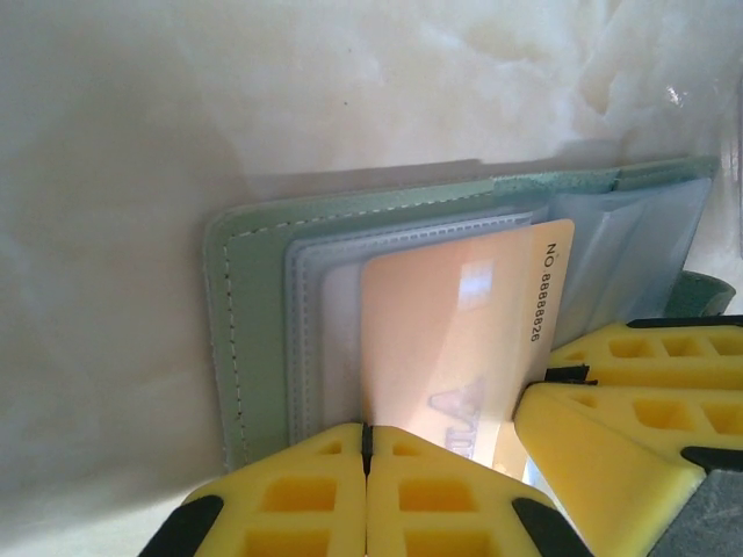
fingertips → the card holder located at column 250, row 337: 36 mm
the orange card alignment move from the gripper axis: right by 16 mm and up by 20 mm
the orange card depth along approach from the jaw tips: 11 mm
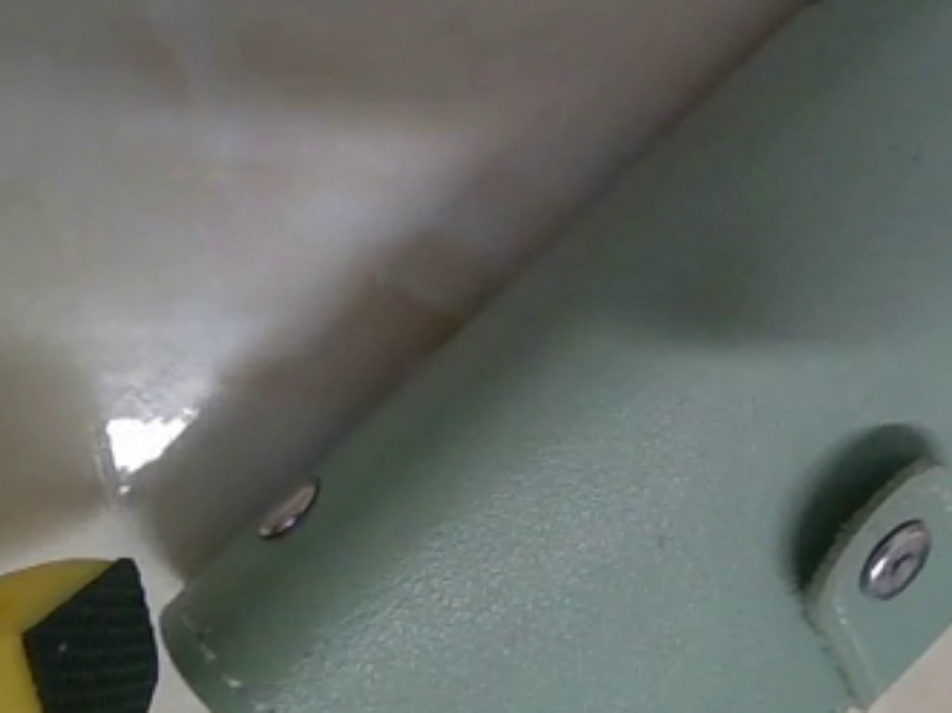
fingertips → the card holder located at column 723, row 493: 23 mm
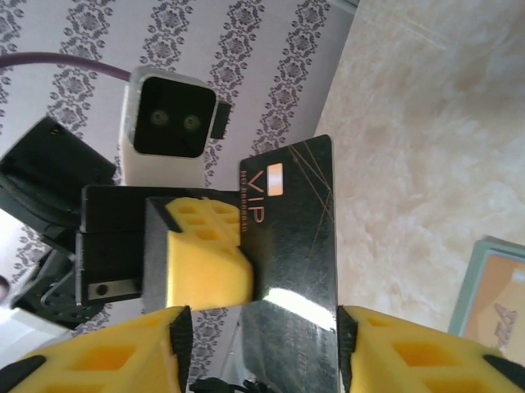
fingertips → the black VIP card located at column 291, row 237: 29 mm
